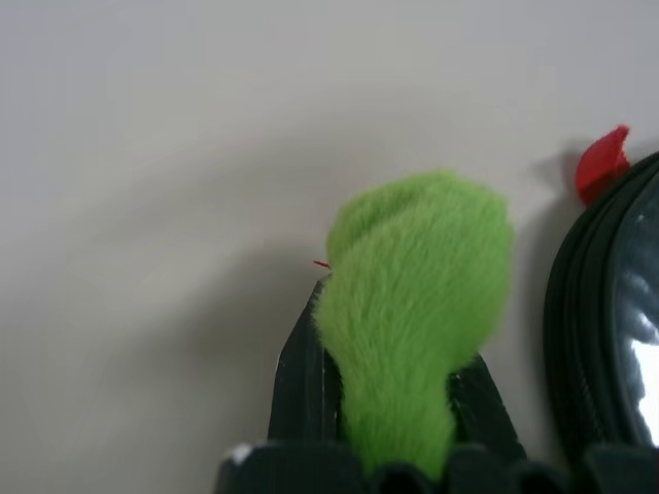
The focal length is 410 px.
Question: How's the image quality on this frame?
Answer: Slightly soft, dim, with a bright glare at right

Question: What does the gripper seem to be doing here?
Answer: Grasping or holding a fuzzy green object

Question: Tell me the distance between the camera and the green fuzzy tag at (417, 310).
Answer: 6.1 cm

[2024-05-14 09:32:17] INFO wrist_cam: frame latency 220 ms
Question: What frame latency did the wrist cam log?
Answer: The wrist cam logged a frame latency of 220 ms.

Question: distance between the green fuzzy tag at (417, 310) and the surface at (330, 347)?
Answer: 1.5 cm

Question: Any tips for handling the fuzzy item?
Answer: It looks soft and compressible, so grip it gently but firmly enough that it doesn't slip.

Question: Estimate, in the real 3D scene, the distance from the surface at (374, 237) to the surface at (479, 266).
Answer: 1.7 cm

